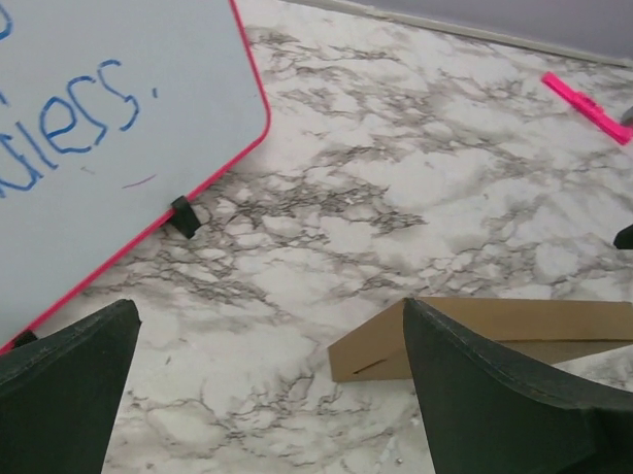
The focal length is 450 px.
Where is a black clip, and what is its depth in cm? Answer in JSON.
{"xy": [185, 221], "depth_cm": 37.3}
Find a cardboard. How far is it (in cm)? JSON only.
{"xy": [555, 330], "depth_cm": 30.0}
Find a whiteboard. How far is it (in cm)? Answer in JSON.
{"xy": [51, 113], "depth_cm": 28.6}
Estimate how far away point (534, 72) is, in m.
0.686
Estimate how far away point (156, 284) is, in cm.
37.1
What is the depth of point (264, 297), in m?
0.395
